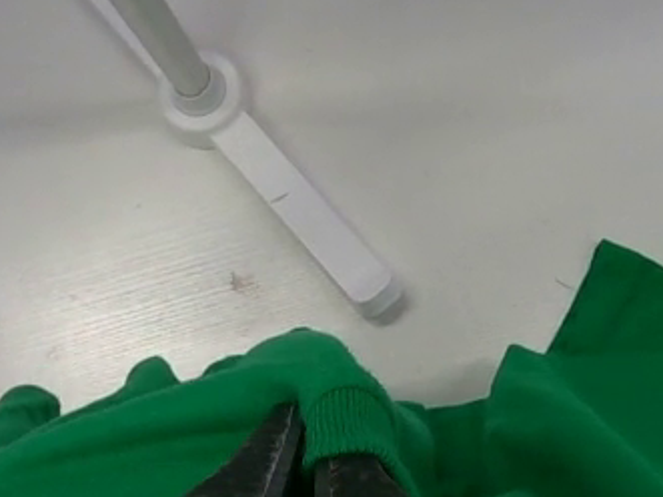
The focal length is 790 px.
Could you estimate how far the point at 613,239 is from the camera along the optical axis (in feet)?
1.666

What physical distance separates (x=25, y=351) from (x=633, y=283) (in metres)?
0.401

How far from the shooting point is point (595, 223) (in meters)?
0.511

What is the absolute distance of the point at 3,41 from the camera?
1.889 feet

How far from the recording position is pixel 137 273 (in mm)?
526

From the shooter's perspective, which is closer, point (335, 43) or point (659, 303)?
point (659, 303)

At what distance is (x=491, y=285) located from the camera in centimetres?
50.7

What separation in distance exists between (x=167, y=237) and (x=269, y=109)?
112mm

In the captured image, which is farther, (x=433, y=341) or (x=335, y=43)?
(x=335, y=43)

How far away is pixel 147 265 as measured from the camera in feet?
1.729

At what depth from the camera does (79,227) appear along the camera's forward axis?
53.7 cm

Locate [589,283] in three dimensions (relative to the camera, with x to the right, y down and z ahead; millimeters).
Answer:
(166, 23, 500)

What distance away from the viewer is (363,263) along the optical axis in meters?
0.497

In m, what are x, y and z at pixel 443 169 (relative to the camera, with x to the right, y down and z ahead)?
(0.075, -0.052, 0.528)

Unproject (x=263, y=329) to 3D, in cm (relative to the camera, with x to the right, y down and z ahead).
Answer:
(-4.4, 5.3, 51.1)

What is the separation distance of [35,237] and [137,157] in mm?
88

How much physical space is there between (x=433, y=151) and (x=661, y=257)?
0.163 metres

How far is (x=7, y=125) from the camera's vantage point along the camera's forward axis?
0.559 meters

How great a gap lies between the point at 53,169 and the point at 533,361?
1.139ft

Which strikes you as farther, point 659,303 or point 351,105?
point 351,105
